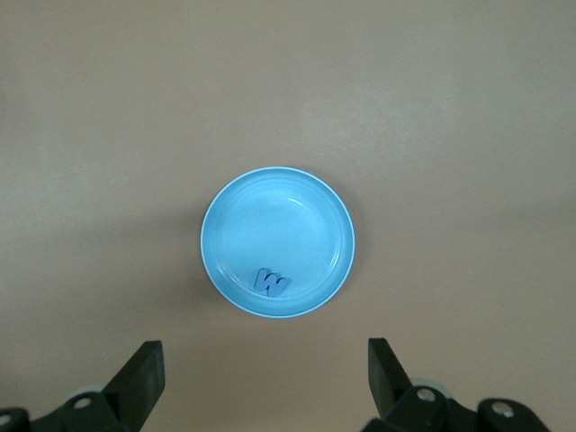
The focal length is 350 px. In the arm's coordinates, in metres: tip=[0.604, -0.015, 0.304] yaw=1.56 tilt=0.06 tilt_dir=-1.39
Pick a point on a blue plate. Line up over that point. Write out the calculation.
Blue plate: pixel (276, 238)
Where the gripper would land: (291, 233)
Error right in the image ≈ -0.021 m
Error up in the image ≈ -0.006 m
Image right, in the arm's axes = (cos(yaw), sin(yaw)) = (cos(1.56), sin(1.56)) = (0.011, 1.000)
Image up, in the arm's axes = (-sin(yaw), cos(yaw)) = (-1.000, 0.011)
Move = error right × image right + error up × image up = -0.021 × (0.011, 1.000) + (-0.006) × (-1.000, 0.011) = (0.006, -0.021) m
Goal = tip + move = (0.604, -0.015) + (0.006, -0.021) = (0.610, -0.036) m
Distance to move = √(0.006² + (-0.021)²) = 0.022 m
Lined up to begin with (within 0.02 m)? 0.022 ≥ 0.02, so no
